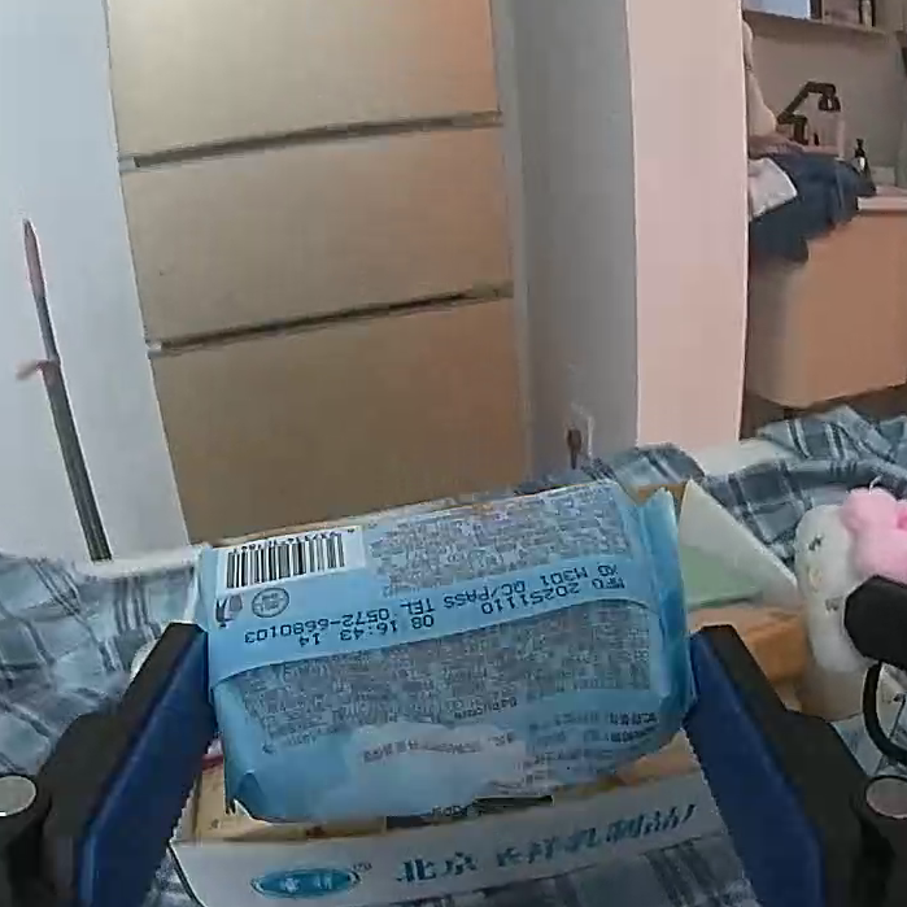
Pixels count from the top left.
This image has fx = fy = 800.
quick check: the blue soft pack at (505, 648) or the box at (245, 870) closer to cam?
The blue soft pack.
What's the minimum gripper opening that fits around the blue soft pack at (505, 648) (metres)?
0.046 m.
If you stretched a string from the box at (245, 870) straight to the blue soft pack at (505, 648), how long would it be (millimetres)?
143 mm.
